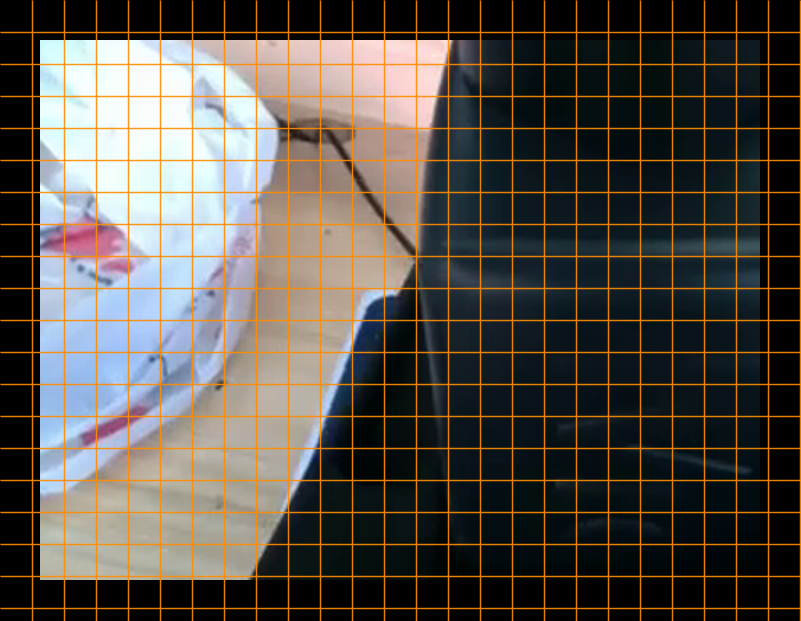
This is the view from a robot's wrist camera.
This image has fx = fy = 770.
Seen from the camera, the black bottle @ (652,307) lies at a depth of 0.054 m.
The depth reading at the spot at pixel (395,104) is 0.615 m.
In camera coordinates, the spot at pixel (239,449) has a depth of 0.332 m.
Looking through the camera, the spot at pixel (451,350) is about 0.059 m away.
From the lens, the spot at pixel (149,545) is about 0.293 m away.
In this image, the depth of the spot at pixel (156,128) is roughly 0.456 m.
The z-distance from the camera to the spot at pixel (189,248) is 0.367 m.
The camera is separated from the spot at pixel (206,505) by 0.308 m.
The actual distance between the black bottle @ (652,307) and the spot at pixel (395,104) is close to 0.585 m.
